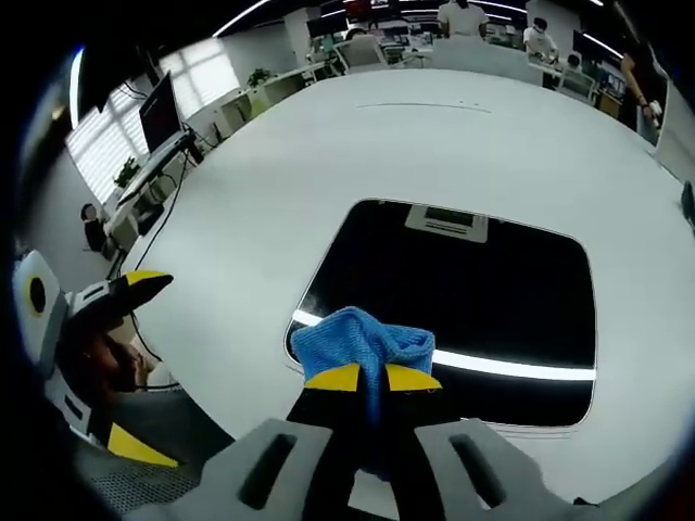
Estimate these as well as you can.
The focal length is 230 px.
**Question:** Quick check: how far is the cloth at [362, 340] from the point at [216, 112] (cm)?
**Answer:** 490.7 centimetres

**Question:** Estimate how far the point at [252, 331] lies from the point at [474, 141] in the physical scene. (in cm)
**Answer:** 36.8 centimetres

**Question:** So how far away from us is the cloth at [362, 340] in this picture (cm)?
**Answer:** 11.3 centimetres

**Question:** Tell me how much more distant the point at [216, 112] is than the point at [394, 149]. (in cm)
**Answer:** 267.4 centimetres

**Question:** Let me know whether the point at [349, 194] is farther from the camera than 10 centimetres. Answer yes or no.
**Answer:** yes

